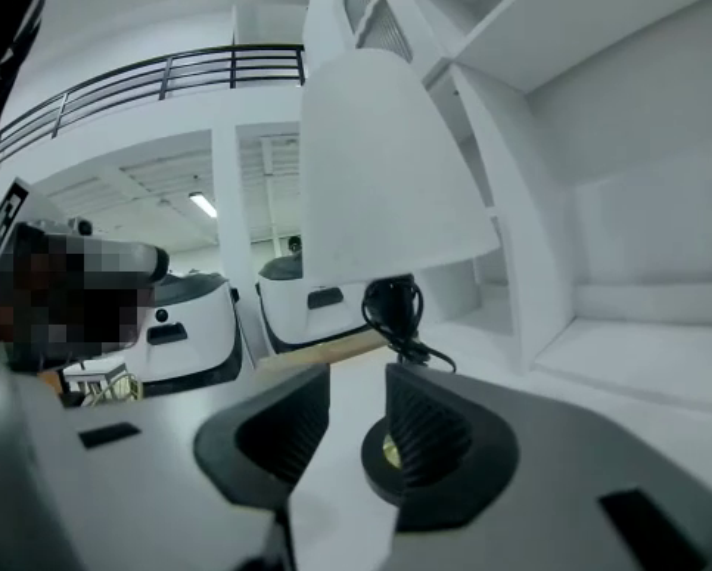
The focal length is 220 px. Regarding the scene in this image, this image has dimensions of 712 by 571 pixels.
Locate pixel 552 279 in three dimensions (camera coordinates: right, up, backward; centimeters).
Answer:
(33.7, -0.1, -31.6)

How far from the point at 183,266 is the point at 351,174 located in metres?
5.752

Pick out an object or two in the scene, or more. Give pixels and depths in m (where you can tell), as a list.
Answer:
- shade (388, 173): 0.111 m
- coiled black cord (392, 309)

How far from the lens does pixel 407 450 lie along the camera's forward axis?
97 millimetres

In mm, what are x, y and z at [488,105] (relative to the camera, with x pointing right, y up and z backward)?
(212, 270, -249)

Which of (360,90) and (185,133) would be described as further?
(185,133)

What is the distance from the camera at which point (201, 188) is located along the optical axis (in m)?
2.675

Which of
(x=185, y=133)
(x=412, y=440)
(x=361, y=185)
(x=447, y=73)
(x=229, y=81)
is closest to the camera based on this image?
(x=412, y=440)

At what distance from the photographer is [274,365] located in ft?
2.492

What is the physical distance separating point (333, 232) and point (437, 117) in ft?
0.358

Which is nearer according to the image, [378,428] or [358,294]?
[378,428]

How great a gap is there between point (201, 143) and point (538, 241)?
2474 millimetres

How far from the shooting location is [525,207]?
11.13 inches

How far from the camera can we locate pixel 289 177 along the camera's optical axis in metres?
2.910

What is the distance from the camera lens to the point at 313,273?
13.6 cm

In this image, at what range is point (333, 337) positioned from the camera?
1019 millimetres

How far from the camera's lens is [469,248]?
0.110 m

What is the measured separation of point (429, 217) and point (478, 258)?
22.27 inches
